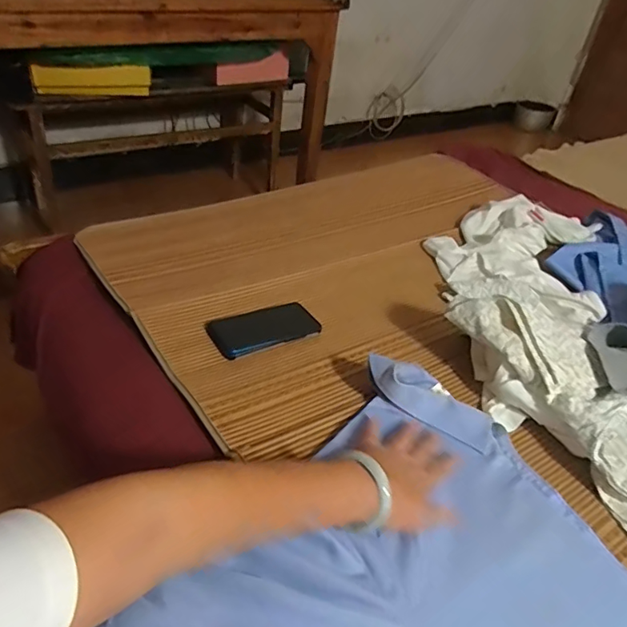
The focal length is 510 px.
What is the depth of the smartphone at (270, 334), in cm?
77.1
